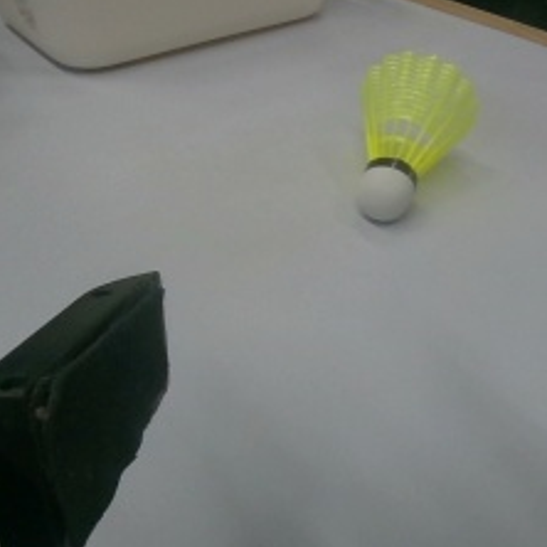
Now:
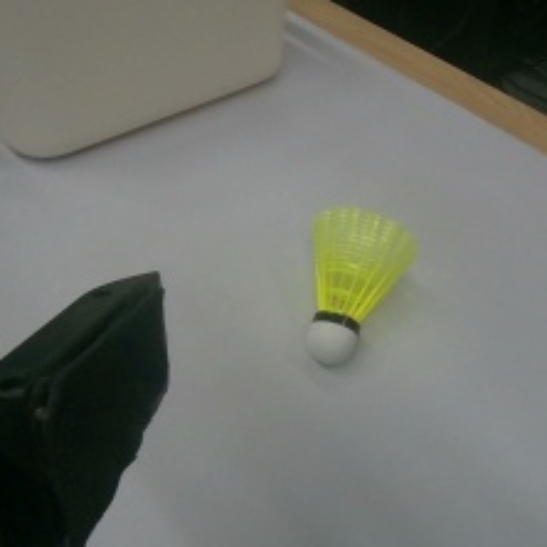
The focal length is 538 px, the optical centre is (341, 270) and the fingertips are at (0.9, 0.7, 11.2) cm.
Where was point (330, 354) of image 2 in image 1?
[383, 203]
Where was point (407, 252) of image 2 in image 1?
[468, 102]
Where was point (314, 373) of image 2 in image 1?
[363, 229]
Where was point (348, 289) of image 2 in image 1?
[403, 136]
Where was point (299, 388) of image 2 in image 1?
[346, 244]
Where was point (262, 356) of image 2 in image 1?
[307, 216]
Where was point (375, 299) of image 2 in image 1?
[433, 151]
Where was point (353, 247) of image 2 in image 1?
[407, 91]
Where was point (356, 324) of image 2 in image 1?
[412, 173]
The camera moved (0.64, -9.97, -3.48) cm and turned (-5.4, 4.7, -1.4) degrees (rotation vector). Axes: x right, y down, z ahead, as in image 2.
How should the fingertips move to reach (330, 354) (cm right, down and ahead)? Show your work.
Same point in image 1: (383, 203)
Lens distortion: small
Without the rotation = (383, 203) rotated by (5.4, -4.7, 1.4) degrees = (341, 152)
Shift in y = 152 - 354 = -202 px
Pixels from centre = 152 - 270 = -118 px
Depth = (focal length * move down - pixels from centre * move ahead) / shift = (538 * (-9.97) - (-118) * (-3.48)) / (-202) = (-5363.86 - 410.64) / (-202) = -5774.5 / (-202) = 28.6 cm
Right of the camera = (x - centre x) * depth / focal length = (330 - 341) * 28.6 / 538 = -0.6 cm
Down from the camera = (y - centre y) * depth / focal length = (354 - 270) * 28.6 / 538 = 4.5 cm
Offset = (right, down, depth) - fingertips = (-0.6, 4.5, 28.6) - (0.9, 0.7, 11.2) = (-1.5, 3.8, 17.4) cm
Would the fingertips close on that exact spot? no
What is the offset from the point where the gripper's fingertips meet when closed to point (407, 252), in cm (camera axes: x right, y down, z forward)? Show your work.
Same point in image 1: (468, 102)
Lens distortion: small
Without the rotation = (468, 102) rotated by (5.4, -4.7, 1.4) degrees = (430, 51)
Shift in y = 51 - 252 = -201 px
Pixels from centre = 51 - 270 = -219 px
Depth = (focal length * move down - pixels from centre * move ahead) / shift = (538 * (-9.97) - (-219) * (-3.48)) / (-201) = (-5363.86 - 762.12) / (-201) = -6125.98 / (-201) = 30.5 cm
Right of the camera = (x - centre x) * depth / focal length = (407 - 341) * 30.5 / 538 = 3.7 cm
Down from the camera = (y - centre y) * depth / focal length = (252 - 270) * 30.5 / 538 = -1.0 cm
Offset = (right, down, depth) - fingertips = (3.7, -1.0, 30.5) - (0.9, 0.7, 11.2) = (2.8, -1.7, 19.3) cm
Would the fingertips close on that exact spot? no
